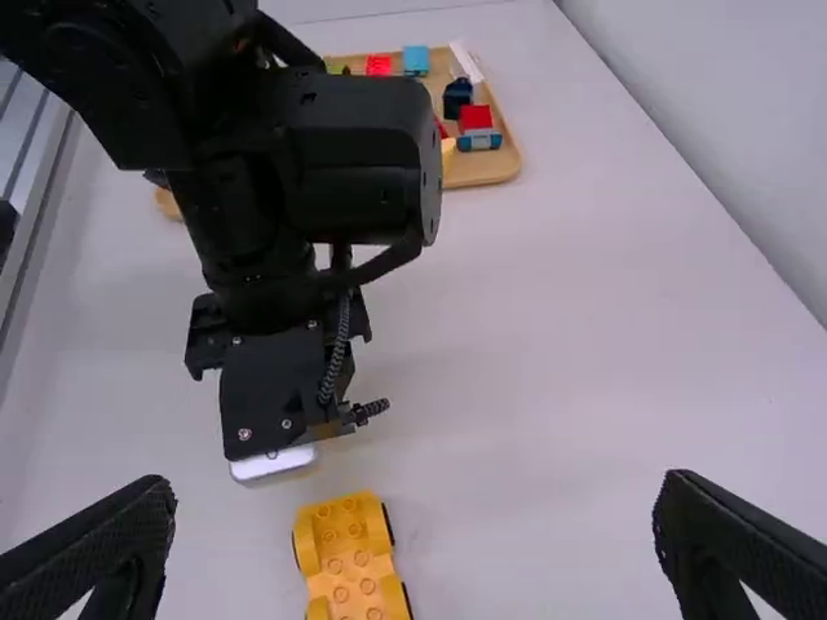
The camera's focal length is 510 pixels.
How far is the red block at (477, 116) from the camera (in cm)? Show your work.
True span ≈ 3.6 cm
Edges: (459, 120), (491, 114)
Span in the image = √((491 - 459)² + (120 - 114)²) = 33 px
Depth = focal length · true span / span in the image = 510 · 3.6 / 33 = 55.6 cm
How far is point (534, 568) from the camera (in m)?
0.320
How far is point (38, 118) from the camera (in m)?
0.542
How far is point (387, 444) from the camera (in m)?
0.367
